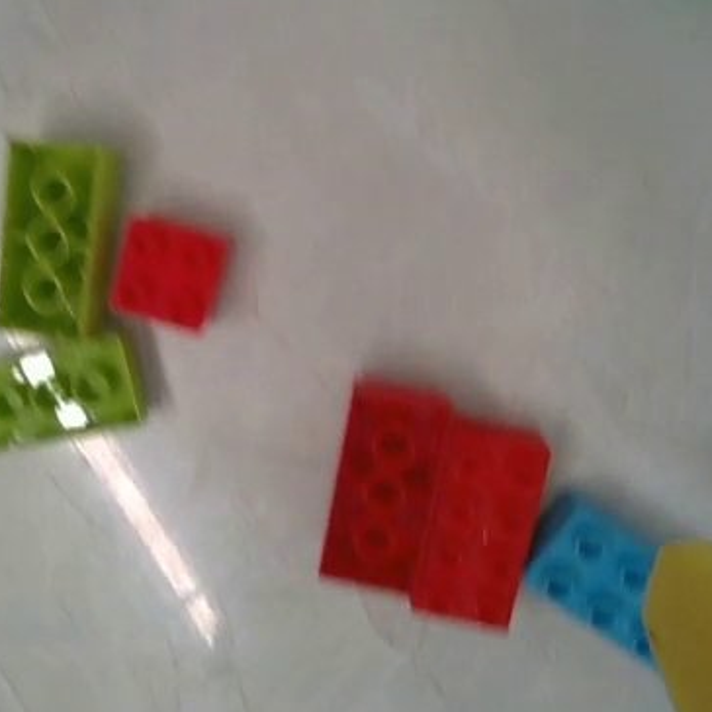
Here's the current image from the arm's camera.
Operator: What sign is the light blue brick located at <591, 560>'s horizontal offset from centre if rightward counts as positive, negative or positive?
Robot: Positive
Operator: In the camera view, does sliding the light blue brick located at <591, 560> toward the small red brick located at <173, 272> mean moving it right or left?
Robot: Left
